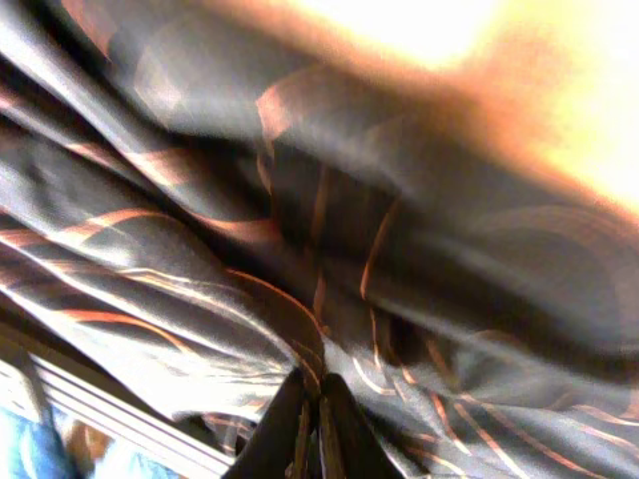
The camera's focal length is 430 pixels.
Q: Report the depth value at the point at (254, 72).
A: 6.6 cm
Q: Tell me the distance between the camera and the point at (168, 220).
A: 9.2 cm
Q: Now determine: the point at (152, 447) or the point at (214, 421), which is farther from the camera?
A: The point at (152, 447)
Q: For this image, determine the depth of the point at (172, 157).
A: 7.8 cm
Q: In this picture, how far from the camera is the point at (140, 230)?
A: 9.2 cm
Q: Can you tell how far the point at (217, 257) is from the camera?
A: 9.4 cm
